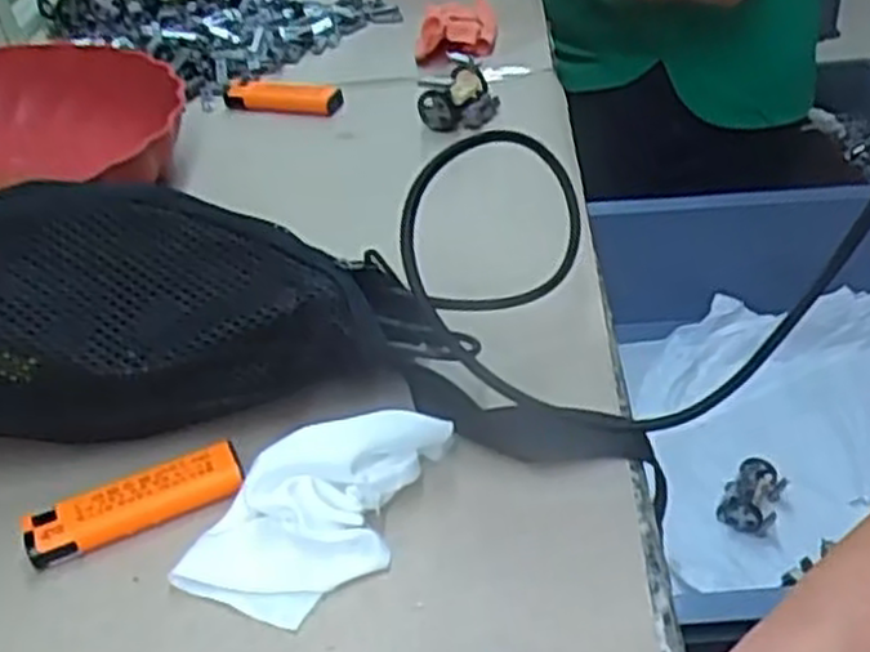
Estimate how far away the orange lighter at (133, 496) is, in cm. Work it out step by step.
Opposite edges: (23, 545), (239, 462)
Real size ≈ 9.2 cm
Size in pixels = √((239 − 23)² + (545 − 462)²) = 231 px
Focal length ≈ 980 px
Distance = focal length × real size / size in pixels = 980 × 9.2 / 231 = 39.0 cm
